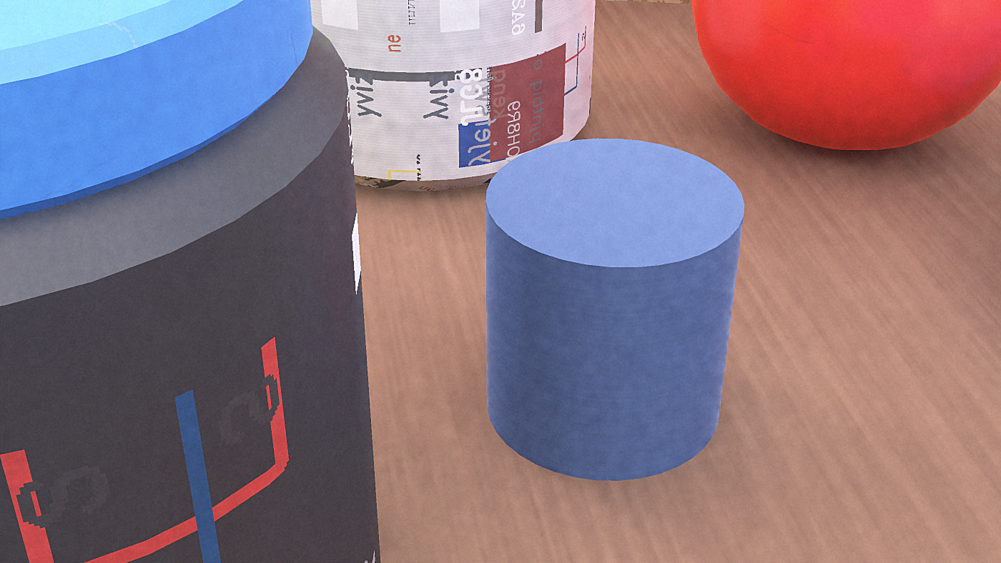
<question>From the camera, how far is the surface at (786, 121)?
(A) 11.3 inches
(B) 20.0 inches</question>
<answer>A</answer>
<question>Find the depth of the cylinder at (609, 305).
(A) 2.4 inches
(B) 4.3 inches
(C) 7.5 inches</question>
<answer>C</answer>
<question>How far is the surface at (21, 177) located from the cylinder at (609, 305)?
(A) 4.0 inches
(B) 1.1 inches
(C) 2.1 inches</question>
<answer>A</answer>
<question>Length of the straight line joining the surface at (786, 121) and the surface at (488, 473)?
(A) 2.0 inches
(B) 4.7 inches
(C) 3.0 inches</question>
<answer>B</answer>
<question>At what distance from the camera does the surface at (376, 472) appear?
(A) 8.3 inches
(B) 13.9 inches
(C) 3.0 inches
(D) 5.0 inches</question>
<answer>A</answer>
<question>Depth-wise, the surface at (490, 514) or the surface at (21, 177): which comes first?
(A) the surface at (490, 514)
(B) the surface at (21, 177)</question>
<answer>B</answer>
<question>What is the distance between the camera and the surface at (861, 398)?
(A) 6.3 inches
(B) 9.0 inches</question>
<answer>B</answer>
